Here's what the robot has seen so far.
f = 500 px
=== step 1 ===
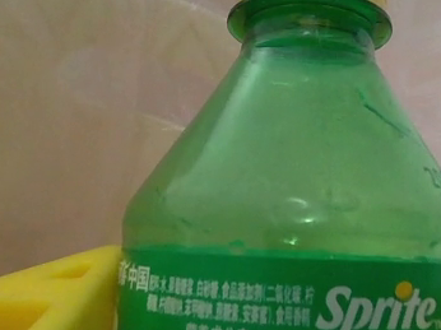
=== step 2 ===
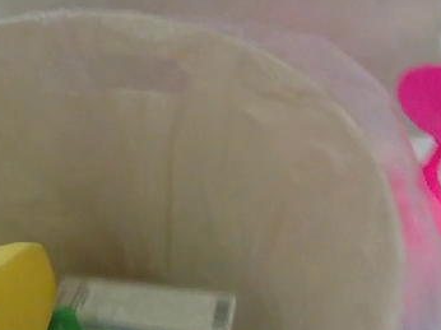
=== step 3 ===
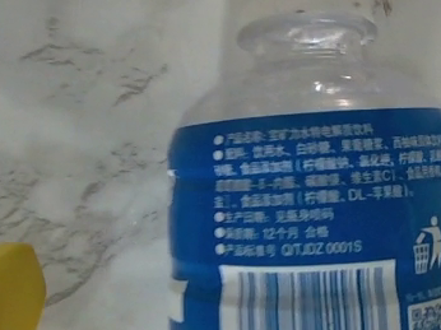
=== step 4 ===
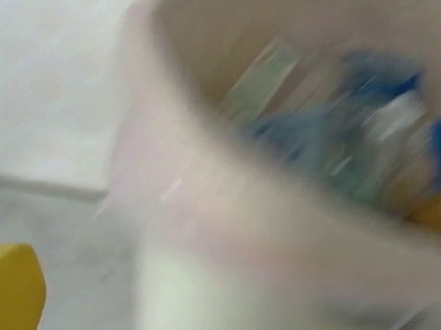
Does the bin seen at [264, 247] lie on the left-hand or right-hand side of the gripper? Left
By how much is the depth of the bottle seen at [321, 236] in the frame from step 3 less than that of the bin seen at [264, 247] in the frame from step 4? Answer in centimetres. 9.1 cm
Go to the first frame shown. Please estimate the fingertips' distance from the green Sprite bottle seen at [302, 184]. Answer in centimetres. 3.0 cm
